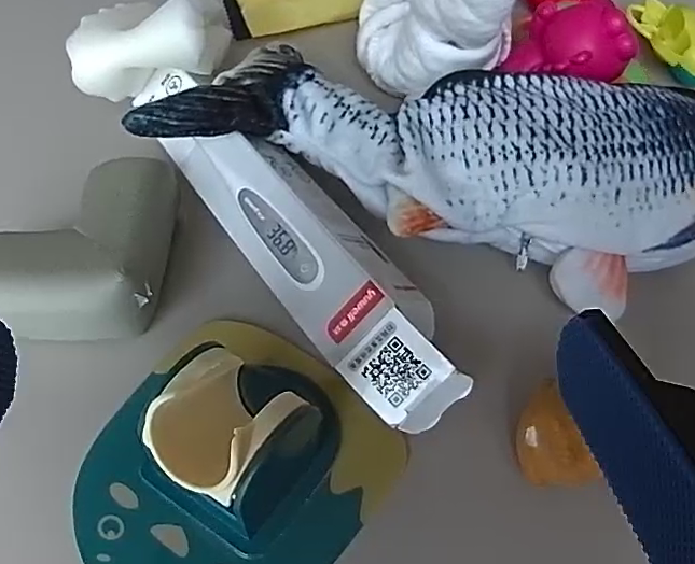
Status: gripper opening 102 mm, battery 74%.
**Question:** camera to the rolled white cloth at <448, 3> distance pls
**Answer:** 215 mm

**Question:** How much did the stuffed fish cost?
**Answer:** Can't tell from the photo.

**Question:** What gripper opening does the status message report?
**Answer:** The status message reports a gripper opening of 102 mm.

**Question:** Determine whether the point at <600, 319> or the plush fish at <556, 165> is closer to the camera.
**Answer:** The point at <600, 319>

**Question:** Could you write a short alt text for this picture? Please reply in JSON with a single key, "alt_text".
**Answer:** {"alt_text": "A stuffed toy fish with its tail resting over a white box, surrounded by assorted objects on a grey surface."}

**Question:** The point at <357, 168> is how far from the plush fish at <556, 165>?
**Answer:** 66 mm

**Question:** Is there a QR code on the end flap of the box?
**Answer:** Yes, a black-and-white QR code is printed on the flap.

